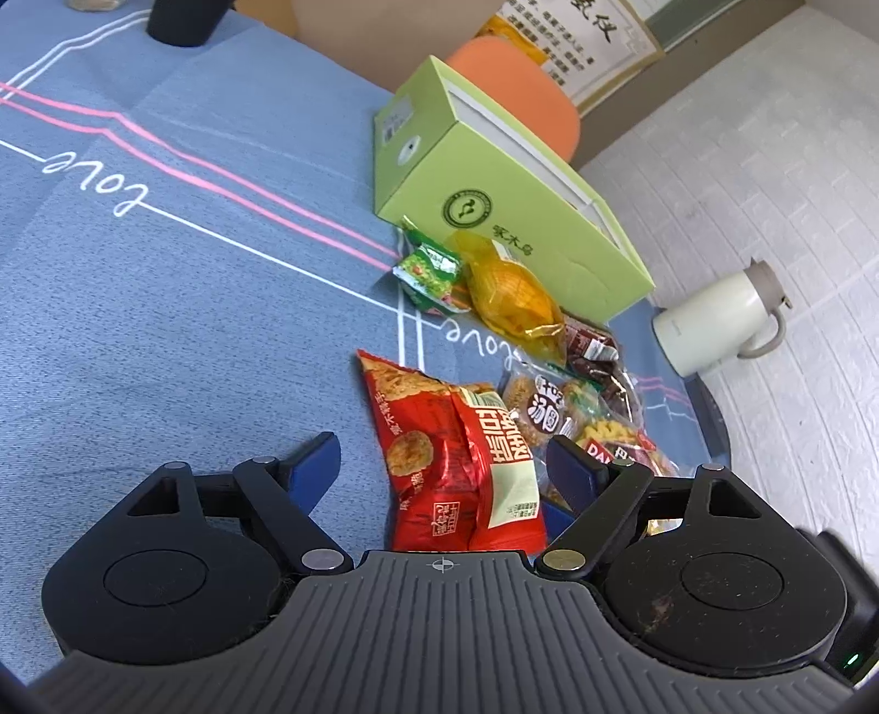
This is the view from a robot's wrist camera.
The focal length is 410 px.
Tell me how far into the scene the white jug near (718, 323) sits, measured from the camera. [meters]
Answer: about 0.604 m
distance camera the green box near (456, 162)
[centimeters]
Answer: about 24.6 cm
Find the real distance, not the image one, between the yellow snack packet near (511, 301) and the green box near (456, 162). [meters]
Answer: about 0.102 m
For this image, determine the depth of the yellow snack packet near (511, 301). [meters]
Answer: about 0.280 m
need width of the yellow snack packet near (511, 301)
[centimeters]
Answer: about 4.8 cm
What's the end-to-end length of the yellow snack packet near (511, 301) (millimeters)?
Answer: about 128 mm
